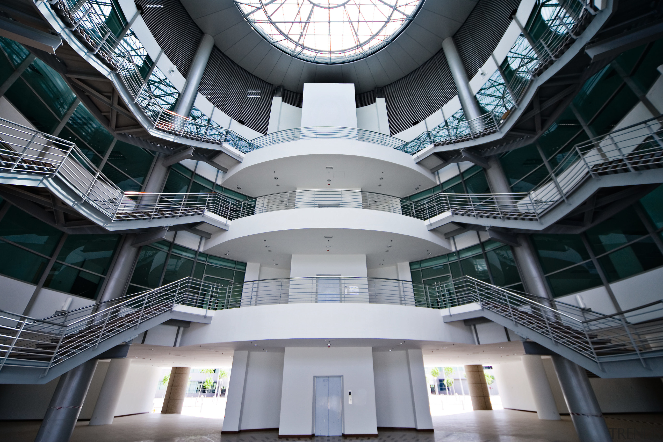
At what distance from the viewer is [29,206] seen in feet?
30.8

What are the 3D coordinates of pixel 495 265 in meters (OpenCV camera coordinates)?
(7.57, 2.05, 13.95)

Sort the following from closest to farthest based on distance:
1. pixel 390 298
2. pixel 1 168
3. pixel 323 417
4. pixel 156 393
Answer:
1. pixel 1 168
2. pixel 323 417
3. pixel 390 298
4. pixel 156 393

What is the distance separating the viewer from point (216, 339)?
12.0 meters

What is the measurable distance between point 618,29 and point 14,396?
27.0 meters

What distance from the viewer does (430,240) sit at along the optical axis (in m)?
14.7

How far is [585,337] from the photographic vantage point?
9.20 meters

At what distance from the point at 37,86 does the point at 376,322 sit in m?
14.3

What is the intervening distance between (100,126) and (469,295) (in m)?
17.4

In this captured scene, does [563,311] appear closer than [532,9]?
Yes

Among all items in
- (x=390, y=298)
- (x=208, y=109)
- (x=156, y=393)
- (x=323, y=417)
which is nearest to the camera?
(x=323, y=417)

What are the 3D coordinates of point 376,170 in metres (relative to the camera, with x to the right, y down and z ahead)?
(2.56, -2.86, 17.08)

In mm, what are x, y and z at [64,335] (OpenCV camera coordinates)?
(-7045, 3026, 7984)

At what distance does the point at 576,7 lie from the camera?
10.2 m

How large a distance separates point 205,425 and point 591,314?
714 inches

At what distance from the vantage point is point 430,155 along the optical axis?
1661cm

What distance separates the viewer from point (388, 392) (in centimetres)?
1418

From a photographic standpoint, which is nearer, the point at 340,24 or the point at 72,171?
the point at 72,171

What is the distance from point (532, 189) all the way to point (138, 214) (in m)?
16.3

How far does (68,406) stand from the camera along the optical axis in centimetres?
957

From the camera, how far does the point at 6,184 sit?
7.36 m

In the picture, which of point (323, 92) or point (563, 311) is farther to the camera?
point (323, 92)

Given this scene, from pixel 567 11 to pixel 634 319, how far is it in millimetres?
9924
